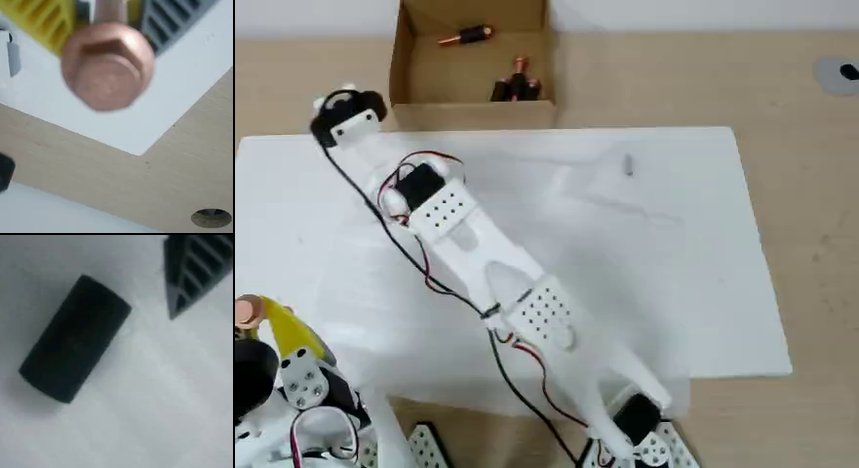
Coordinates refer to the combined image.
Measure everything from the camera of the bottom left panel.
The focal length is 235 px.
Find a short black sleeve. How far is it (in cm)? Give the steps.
Pixel: (74, 339)
Edge pixels: (41, 391), (109, 289)
Size in pixels = √((109 − 41)² + (391 − 289)²) = 123 px
Real size ≈ 6.8 cm
Depth = focal length × real size ÷ size in pixels = 235 × 6.8 ÷ 123 = 13.0 cm
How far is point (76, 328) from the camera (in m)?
0.131
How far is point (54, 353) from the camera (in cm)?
13.1
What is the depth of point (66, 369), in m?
0.131
